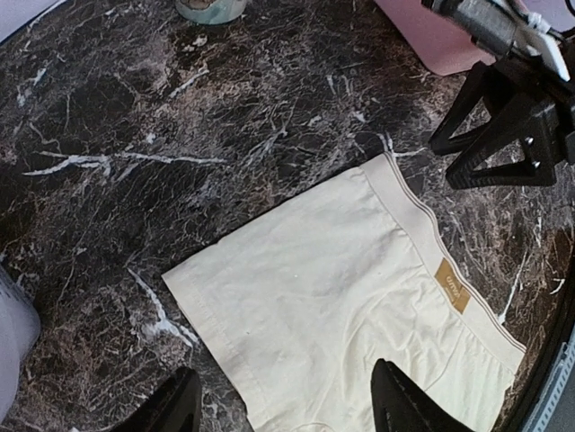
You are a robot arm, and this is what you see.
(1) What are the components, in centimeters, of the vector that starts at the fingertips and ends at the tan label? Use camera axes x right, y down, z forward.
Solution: [16.7, 1.9, 15.9]
